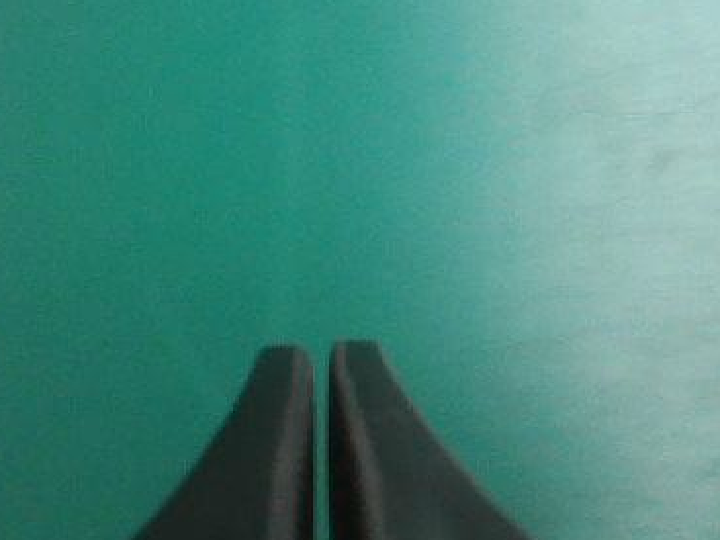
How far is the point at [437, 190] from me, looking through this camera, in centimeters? The depth is 33.4 cm.
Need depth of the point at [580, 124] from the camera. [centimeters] About 33.0 cm.
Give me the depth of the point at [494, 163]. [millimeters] Roughly 333 mm from the viewpoint.
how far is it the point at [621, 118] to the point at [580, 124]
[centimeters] The distance is about 1.3 cm.
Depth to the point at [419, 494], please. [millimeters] Approximately 85 mm.
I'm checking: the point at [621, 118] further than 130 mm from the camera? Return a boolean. true
